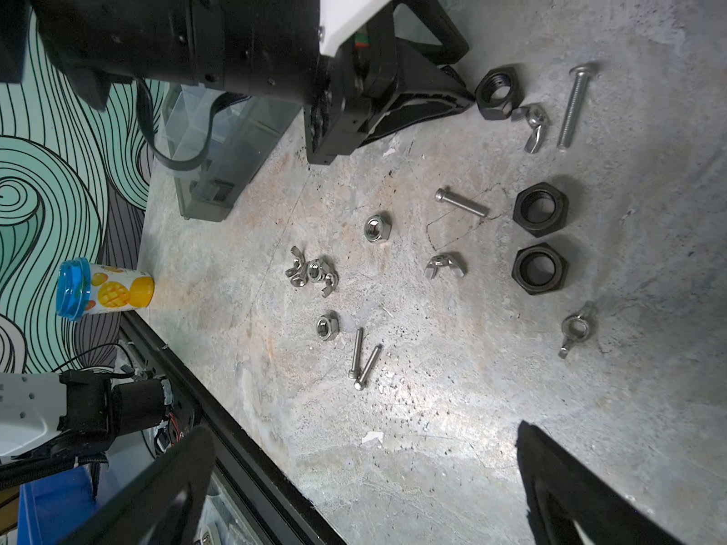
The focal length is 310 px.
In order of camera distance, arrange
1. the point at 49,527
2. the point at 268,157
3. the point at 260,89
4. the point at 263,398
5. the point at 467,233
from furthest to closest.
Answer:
the point at 49,527 → the point at 268,157 → the point at 263,398 → the point at 467,233 → the point at 260,89

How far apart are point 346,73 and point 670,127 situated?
15.0cm

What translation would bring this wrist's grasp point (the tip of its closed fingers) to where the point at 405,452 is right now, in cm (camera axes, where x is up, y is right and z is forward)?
(-6.6, 3.1, 11.8)

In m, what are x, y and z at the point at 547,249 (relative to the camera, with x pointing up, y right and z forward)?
(0.011, 0.093, 0.159)

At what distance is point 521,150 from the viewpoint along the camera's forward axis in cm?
18.2

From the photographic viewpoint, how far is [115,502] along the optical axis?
0.215ft

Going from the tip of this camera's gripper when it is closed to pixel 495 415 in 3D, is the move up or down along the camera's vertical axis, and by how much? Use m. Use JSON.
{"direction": "down", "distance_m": 0.028}

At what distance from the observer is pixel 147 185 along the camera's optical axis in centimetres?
65.1

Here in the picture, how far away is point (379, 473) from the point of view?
226mm

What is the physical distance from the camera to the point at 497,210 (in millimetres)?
188

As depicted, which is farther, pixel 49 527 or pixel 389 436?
pixel 49 527

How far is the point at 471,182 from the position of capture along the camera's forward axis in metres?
0.20

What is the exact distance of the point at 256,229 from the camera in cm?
35.3

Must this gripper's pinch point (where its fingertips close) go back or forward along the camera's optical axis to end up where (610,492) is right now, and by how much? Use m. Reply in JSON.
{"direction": "back", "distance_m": 0.024}

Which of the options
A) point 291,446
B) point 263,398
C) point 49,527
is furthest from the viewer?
point 49,527

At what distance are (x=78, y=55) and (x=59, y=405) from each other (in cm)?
39.6

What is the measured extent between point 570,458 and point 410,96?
16.3 centimetres

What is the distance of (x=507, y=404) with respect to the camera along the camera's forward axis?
177mm

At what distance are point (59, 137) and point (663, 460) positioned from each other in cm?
85.0

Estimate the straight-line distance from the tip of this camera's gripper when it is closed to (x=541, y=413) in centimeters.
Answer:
12.1

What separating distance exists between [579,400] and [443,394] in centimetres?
7.2

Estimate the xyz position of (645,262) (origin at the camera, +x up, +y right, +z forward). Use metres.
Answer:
(0.004, 0.131, 0.145)

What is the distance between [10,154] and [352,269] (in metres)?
0.67

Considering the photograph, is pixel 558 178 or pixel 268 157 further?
pixel 268 157

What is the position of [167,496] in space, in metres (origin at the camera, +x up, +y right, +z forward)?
(-0.053, -0.049, 0.076)

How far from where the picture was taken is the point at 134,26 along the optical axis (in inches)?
4.71

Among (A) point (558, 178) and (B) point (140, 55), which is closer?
(B) point (140, 55)
